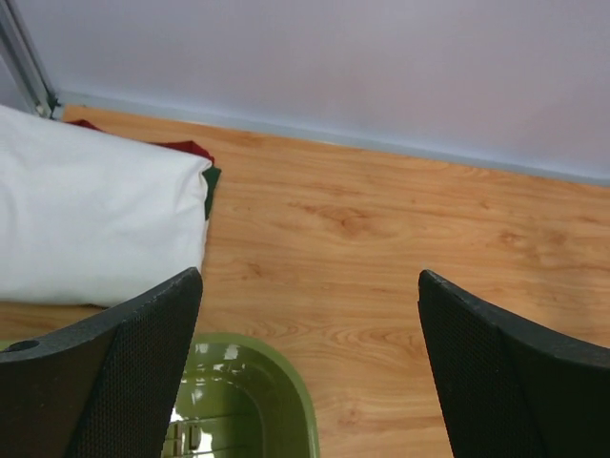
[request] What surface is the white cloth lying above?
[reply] A wooden tabletop
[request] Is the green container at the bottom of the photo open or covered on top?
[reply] Open
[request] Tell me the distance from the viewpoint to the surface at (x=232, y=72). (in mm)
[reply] About 544 millimetres
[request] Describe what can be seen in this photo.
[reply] Two dark gripper fingers reach in from the bottom corners over a wood-grain surface. A green plastic container is partly visible at the bottom, and white fabric with dark red and dark green material beneath it is at the left. A plain, pale wall or panel runs along the back.
